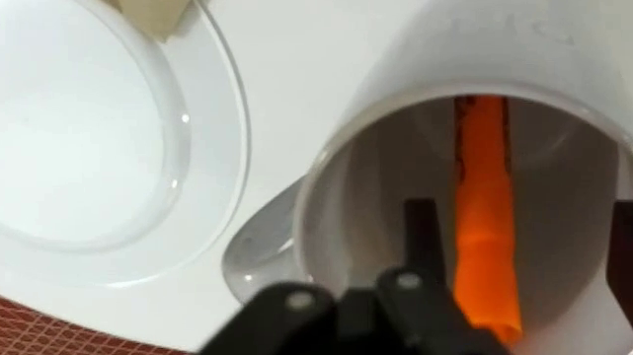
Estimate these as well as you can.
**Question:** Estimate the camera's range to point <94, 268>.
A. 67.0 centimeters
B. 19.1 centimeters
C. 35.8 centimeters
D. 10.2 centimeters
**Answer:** C

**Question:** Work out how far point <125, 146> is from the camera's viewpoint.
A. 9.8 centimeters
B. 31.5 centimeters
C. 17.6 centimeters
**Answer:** B

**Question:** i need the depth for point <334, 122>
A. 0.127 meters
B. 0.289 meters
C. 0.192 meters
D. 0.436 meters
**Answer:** B

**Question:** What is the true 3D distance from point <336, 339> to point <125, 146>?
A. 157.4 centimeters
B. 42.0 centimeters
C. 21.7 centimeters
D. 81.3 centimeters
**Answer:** C

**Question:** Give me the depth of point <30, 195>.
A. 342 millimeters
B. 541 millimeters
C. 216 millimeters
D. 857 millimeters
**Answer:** A

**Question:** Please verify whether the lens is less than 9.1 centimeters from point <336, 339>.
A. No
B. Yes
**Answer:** A

